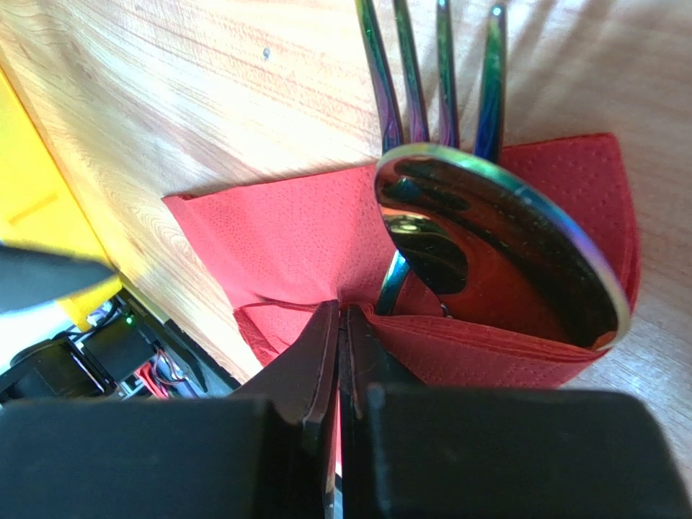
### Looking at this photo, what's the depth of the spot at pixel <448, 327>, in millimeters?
Around 103 millimeters.

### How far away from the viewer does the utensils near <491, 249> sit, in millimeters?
The utensils near <491, 249> sits about 86 millimeters away.

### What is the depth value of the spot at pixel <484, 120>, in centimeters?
7.4 centimeters from the camera.

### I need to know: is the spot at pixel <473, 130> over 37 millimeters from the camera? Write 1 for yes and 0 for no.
1

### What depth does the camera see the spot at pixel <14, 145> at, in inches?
That's 12.4 inches.

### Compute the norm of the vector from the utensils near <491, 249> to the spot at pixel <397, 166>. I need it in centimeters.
approx 2.3 centimeters

